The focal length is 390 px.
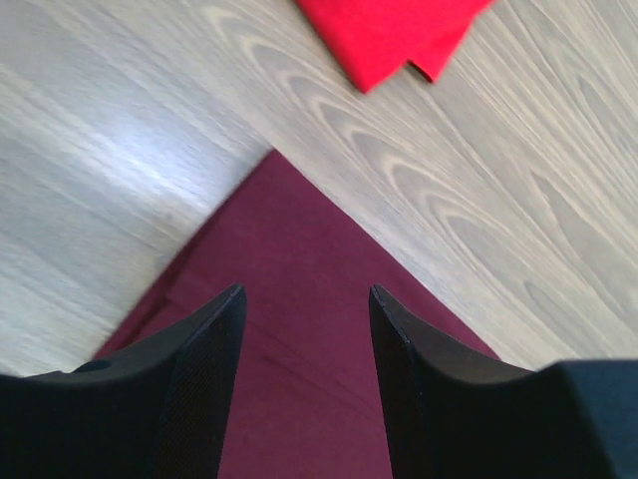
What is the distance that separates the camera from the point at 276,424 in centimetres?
23.7

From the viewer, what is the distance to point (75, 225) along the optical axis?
193 mm

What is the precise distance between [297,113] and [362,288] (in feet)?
0.378

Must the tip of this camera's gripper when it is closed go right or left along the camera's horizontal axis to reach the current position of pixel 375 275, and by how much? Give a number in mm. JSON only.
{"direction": "right", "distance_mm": 41}

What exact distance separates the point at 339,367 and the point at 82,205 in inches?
6.83

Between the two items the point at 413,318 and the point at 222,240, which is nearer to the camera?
the point at 413,318

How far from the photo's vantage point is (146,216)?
0.206 m

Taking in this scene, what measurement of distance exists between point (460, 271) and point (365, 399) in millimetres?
114

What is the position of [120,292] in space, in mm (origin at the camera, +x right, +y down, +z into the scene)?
(-106, 25, 204)

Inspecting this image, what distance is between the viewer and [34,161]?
0.607ft

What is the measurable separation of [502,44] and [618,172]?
0.168 meters

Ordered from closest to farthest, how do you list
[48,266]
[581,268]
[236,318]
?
[236,318]
[48,266]
[581,268]

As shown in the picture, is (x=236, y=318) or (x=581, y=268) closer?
(x=236, y=318)

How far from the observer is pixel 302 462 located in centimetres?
24.5

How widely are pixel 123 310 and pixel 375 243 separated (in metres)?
0.149

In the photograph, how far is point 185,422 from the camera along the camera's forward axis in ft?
0.275

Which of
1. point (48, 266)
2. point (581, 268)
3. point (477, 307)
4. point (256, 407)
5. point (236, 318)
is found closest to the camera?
point (236, 318)

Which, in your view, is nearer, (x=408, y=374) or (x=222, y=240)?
(x=408, y=374)

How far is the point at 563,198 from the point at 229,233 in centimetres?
27.7

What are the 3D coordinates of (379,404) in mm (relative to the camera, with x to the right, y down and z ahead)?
(39, 108, 263)

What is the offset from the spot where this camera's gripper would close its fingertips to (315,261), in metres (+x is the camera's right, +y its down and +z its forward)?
(0.003, -0.008, 0.087)

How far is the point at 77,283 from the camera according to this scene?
0.642 ft

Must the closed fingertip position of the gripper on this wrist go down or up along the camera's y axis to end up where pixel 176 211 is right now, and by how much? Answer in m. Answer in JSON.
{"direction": "up", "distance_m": 0.037}

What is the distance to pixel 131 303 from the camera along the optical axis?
206 mm

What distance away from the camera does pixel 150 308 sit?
0.680 ft

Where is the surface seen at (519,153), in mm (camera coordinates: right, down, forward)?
(154, -71, 301)

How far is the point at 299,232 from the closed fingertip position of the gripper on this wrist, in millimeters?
85
